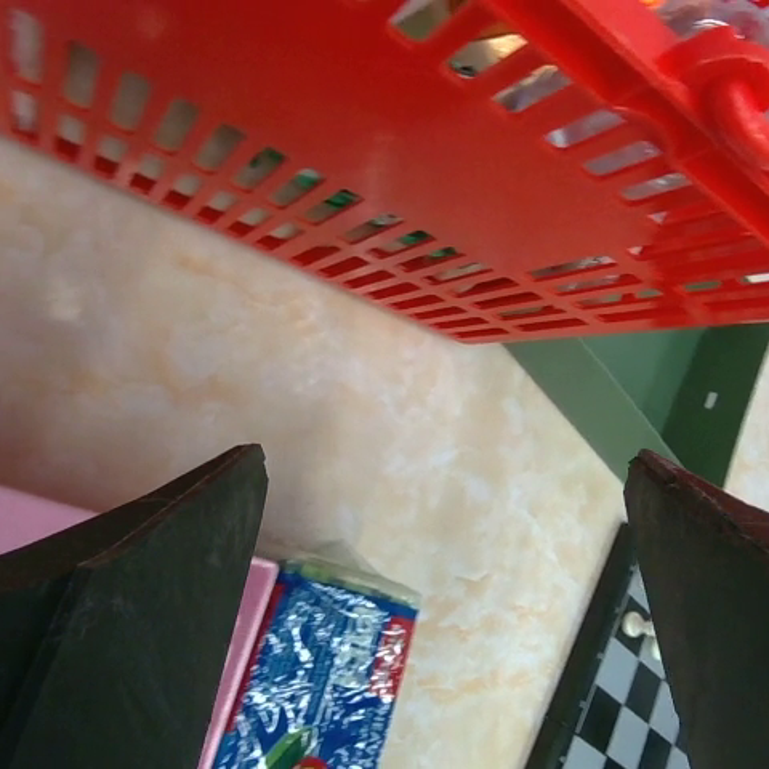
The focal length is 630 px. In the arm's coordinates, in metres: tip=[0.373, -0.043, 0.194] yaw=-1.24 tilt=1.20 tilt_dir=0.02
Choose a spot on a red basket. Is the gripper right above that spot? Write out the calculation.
Red basket: at (310, 132)
Going straight down, the gripper lands at: (209, 494)
Gap right in the picture ~ -0.020 m (as if seen from straight overhead; perspective puts the point's pixel right of the landing spot)
Gap up in the picture ~ 0.104 m
Picture right, in the arm's axes = (cos(yaw), sin(yaw)) = (cos(-1.24), sin(-1.24)) = (0.325, -0.946)
Picture up, in the arm's axes = (-sin(yaw), cos(yaw)) = (0.946, 0.325)
Move = gap right * picture right + gap up * picture up = -0.020 * (0.325, -0.946) + 0.104 * (0.946, 0.325) = (0.092, 0.053) m
New position = tip + move = (0.373, -0.043) + (0.092, 0.053) = (0.465, 0.010) m
Length of the move = sqrt(0.092**2 + 0.053**2) = 0.106 m
Lined up (within 0.02 m)? 0.106 >= 0.02, so no
